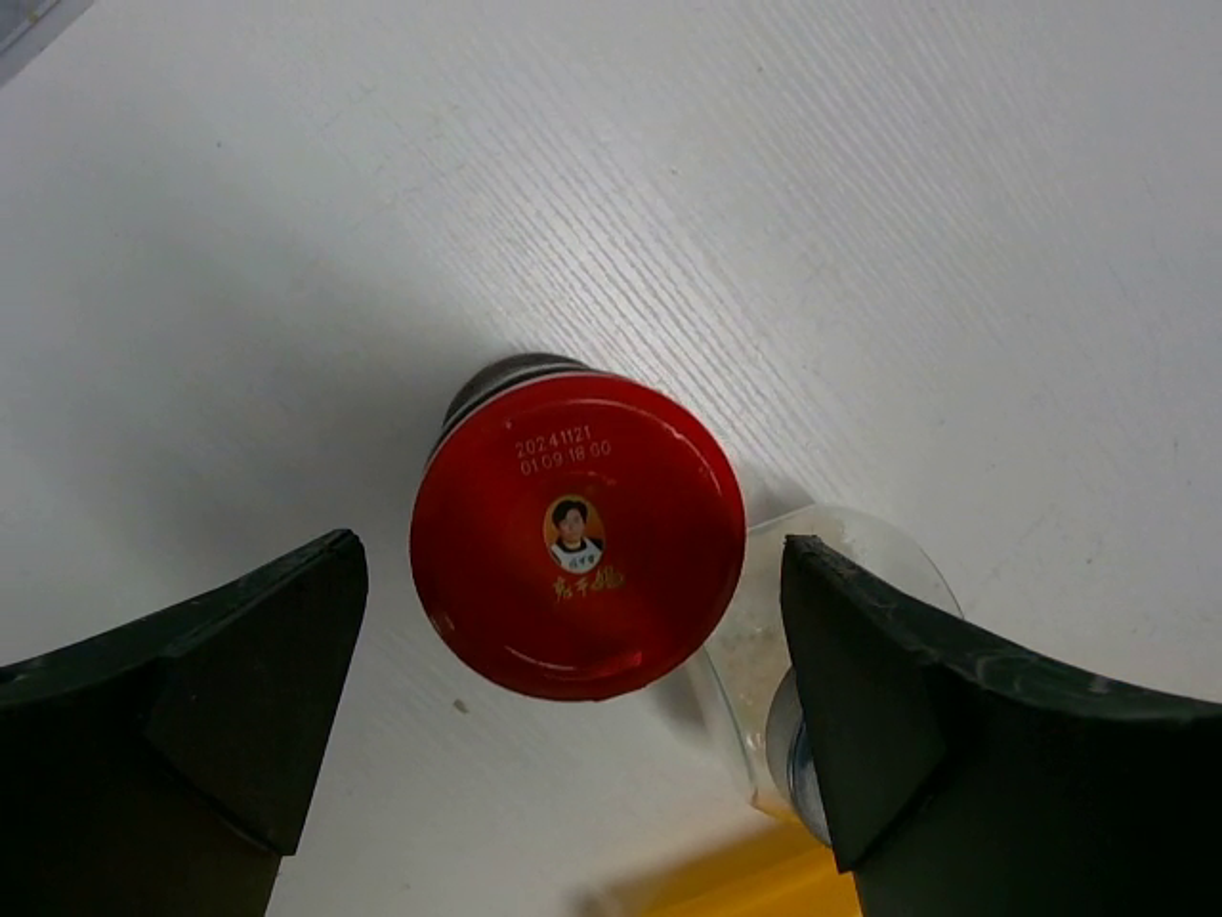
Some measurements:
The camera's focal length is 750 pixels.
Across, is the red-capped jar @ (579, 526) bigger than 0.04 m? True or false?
True.
